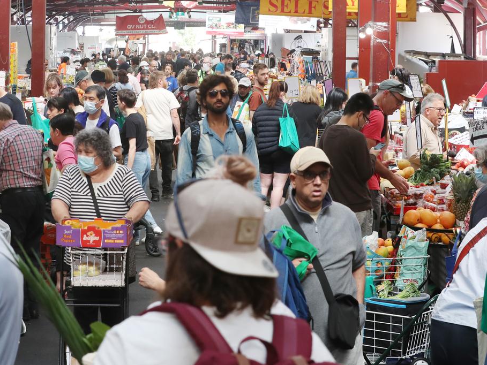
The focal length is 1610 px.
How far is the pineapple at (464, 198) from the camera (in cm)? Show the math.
Edge pixels: (465, 173), (460, 220)
True size ≈ 38.8 cm
Size in the image = √((465 − 460)² + (220 − 173)²) = 47 px
Depth = focal length × true size / size in the image = 1610 × 38.8 / 47 = 1329.1 cm
